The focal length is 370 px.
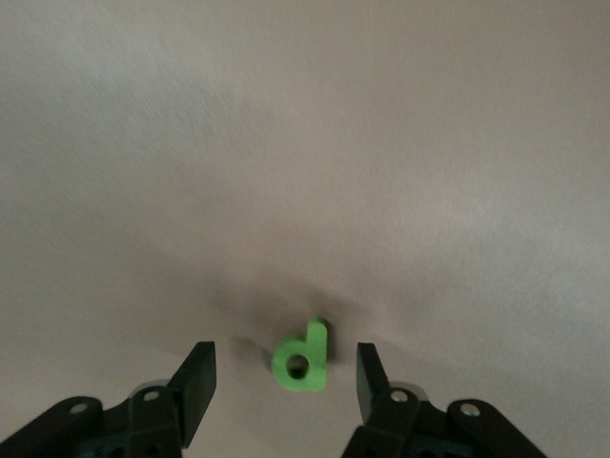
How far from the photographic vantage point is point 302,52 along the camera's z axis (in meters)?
0.15

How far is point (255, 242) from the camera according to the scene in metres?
0.16

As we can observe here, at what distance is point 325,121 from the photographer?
157mm

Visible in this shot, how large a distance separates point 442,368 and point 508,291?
46 millimetres

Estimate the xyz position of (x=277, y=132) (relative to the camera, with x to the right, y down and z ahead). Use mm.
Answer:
(-13, -43, 158)

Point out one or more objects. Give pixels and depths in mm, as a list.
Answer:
- small green letter [303,359]: 170 mm

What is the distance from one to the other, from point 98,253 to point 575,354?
0.728 ft

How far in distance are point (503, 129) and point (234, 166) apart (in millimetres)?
116

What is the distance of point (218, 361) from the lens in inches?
6.78

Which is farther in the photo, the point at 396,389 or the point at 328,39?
the point at 328,39

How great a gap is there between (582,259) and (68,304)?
0.23 m

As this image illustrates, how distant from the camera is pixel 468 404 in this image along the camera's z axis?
0.11 metres

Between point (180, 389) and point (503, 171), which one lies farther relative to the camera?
point (503, 171)

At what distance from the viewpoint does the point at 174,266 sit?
0.548 ft

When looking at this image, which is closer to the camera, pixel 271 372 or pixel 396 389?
pixel 396 389

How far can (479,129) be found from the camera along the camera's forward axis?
15.6 centimetres

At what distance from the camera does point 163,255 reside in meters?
0.17

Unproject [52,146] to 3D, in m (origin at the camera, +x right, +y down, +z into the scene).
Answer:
(-0.113, -0.038, 0.161)
